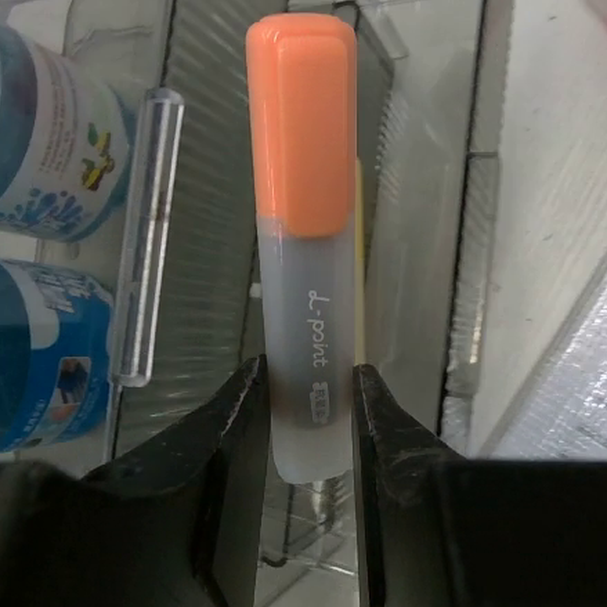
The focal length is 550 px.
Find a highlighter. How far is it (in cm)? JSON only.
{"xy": [302, 54], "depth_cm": 10.6}
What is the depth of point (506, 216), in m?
0.249
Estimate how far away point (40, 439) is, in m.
0.178
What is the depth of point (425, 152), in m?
0.267
